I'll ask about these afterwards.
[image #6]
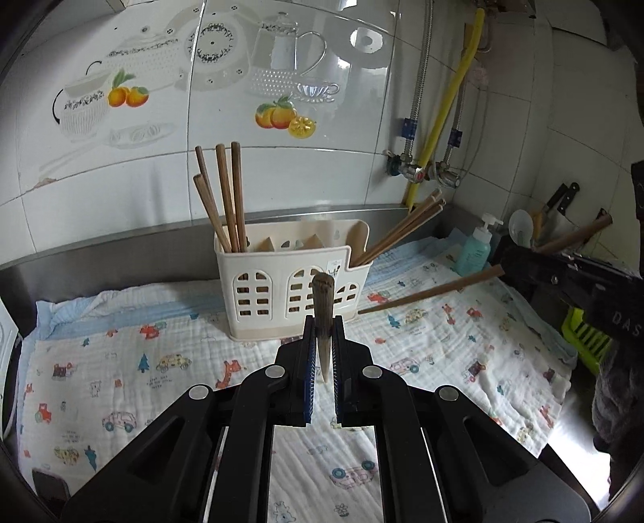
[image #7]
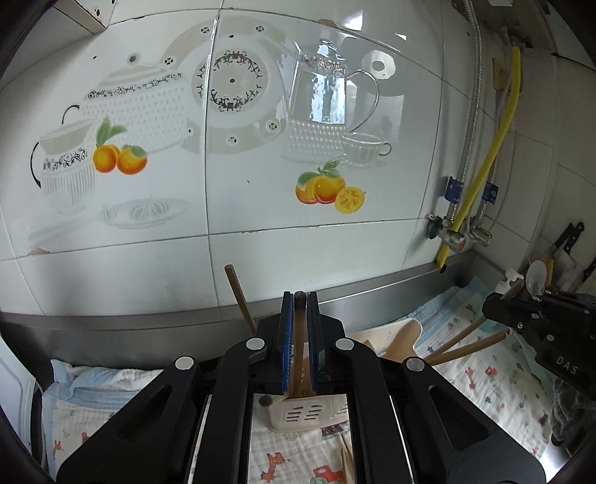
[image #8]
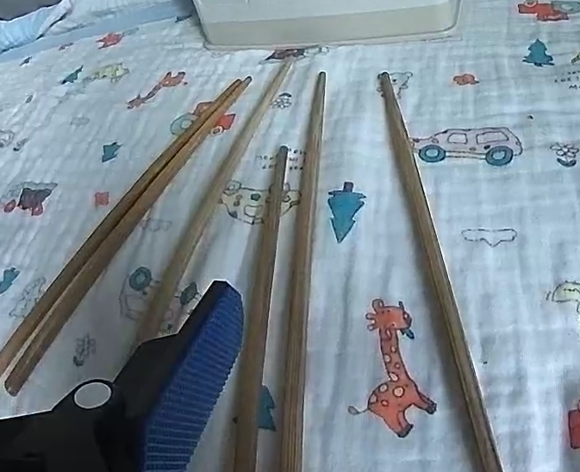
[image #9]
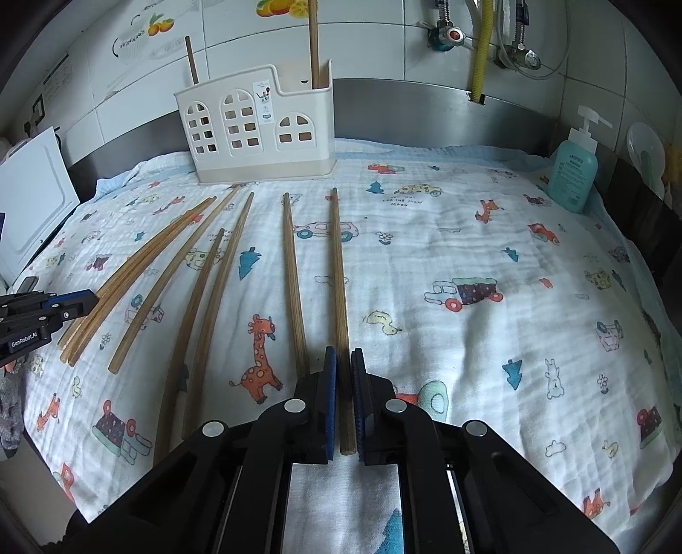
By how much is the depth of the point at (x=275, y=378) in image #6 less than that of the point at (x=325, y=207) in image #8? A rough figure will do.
0.17 m.
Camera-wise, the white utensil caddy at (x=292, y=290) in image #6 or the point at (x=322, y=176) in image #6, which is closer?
The white utensil caddy at (x=292, y=290) in image #6.
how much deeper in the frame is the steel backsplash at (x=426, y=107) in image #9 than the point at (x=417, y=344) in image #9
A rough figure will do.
Around 0.19 m.
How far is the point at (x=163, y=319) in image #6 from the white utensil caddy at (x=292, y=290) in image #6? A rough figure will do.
Around 0.21 m.
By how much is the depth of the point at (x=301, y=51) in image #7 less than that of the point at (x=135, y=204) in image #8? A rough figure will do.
0.10 m.
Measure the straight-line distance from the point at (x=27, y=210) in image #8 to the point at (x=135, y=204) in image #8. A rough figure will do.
Around 0.09 m.
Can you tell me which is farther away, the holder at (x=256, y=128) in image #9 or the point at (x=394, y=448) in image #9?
The holder at (x=256, y=128) in image #9.
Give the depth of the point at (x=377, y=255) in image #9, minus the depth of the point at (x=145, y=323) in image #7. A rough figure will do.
-0.05 m.
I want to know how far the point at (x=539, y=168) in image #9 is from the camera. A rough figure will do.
Around 0.32 m.
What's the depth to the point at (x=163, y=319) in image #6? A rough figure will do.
Around 0.31 m.
